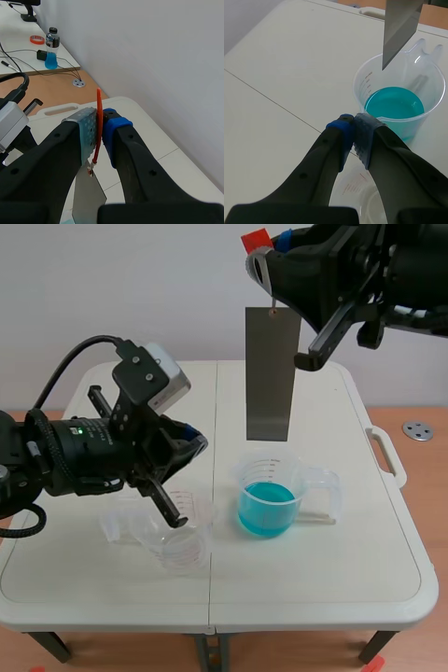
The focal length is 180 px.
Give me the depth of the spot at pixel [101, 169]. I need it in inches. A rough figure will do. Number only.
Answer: 18
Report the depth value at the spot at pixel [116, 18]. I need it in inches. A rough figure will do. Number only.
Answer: 32
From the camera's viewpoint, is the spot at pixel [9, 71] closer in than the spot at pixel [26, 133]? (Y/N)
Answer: N
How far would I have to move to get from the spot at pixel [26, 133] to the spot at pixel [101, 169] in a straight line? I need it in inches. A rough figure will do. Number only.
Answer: 10
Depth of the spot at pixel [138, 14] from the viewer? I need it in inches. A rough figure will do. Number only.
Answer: 28
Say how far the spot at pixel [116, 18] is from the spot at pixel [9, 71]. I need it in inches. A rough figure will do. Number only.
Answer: 23
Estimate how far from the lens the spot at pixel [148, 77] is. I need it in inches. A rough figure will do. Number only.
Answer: 30
